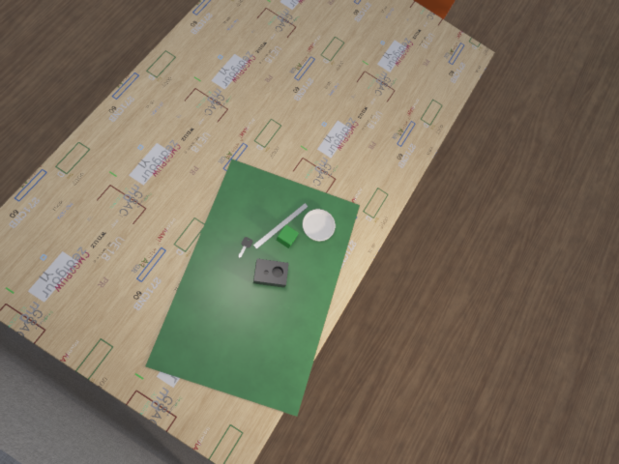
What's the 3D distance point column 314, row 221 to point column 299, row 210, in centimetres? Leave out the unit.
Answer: 5.4
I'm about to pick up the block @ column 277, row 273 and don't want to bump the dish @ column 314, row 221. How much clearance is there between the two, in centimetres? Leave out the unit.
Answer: 9.8
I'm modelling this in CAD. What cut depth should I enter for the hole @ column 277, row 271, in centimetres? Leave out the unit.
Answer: 2.7
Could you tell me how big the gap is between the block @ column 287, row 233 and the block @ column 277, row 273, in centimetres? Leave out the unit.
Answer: 4.8
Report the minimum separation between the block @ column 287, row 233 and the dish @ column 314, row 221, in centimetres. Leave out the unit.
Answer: 2.2
